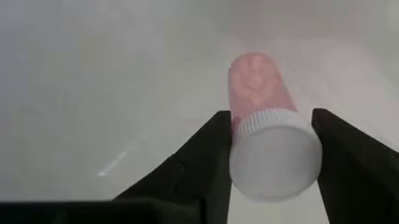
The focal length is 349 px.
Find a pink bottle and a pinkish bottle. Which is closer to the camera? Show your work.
Pink bottle: pixel (264, 125), depth ≈ 8.7 cm
Pinkish bottle: pixel (258, 99), depth ≈ 10.9 cm
Depths: 8.7 < 10.9
Closer: pink bottle
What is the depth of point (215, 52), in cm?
19.3
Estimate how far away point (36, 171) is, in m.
0.241
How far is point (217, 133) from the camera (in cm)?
8.8
